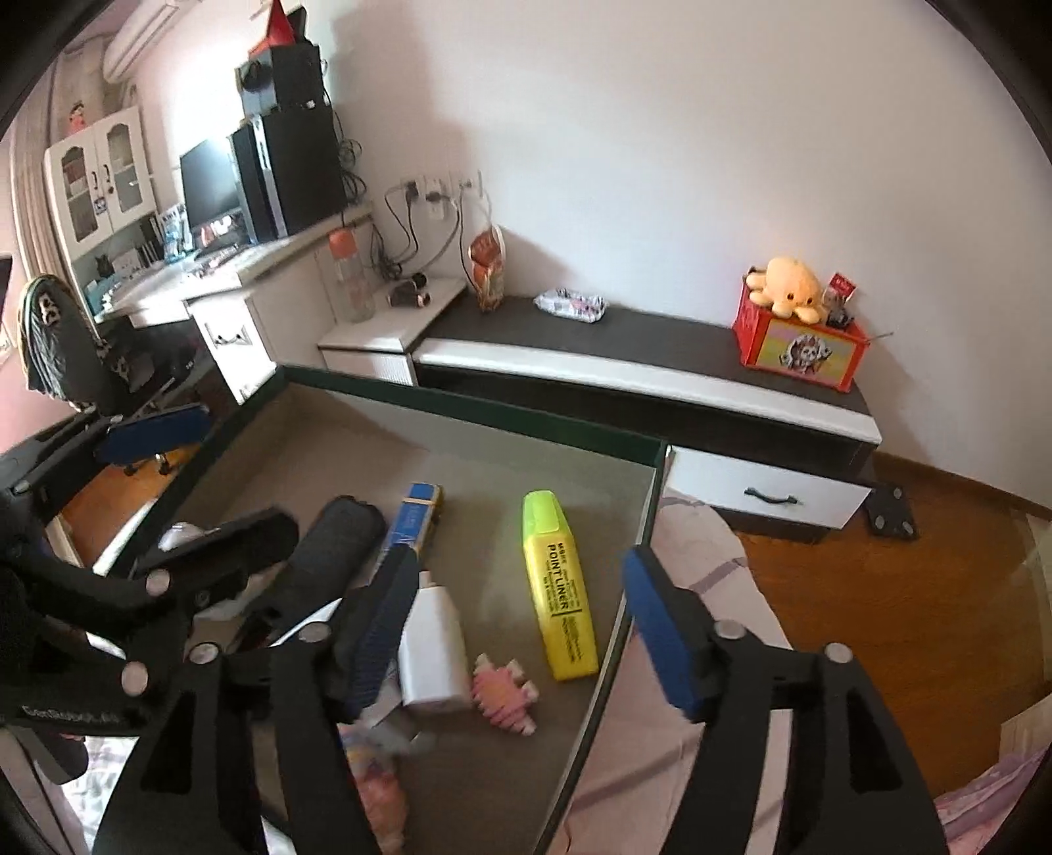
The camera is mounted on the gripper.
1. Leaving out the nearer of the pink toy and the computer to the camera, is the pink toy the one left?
no
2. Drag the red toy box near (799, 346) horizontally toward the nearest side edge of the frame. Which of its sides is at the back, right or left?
left
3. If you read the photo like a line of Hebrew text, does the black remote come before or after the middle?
after
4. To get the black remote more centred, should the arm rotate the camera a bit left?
yes
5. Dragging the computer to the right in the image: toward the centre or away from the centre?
toward the centre
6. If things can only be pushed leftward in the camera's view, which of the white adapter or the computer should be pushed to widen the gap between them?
the computer
